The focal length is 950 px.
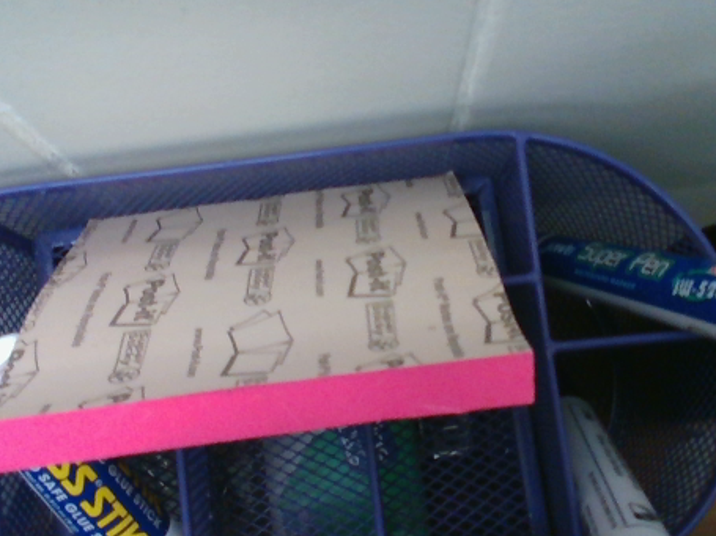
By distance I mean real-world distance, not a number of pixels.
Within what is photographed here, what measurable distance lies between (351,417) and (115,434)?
0.048m

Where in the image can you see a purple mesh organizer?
(611, 403)

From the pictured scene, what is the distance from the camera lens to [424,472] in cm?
29.3

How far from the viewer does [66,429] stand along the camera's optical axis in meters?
0.196

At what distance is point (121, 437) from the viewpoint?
0.197 m

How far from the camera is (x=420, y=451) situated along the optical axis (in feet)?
0.966

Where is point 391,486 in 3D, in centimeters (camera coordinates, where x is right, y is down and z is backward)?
(1.0, 6.7, -29.4)

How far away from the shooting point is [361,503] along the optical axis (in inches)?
11.46

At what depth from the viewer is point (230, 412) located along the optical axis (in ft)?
0.645

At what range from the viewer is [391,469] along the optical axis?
295 millimetres

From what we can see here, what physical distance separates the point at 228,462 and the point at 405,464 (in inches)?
2.14

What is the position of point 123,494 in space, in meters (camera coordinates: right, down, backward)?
(-0.061, 0.059, -0.251)

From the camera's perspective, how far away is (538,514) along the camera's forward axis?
27.8cm
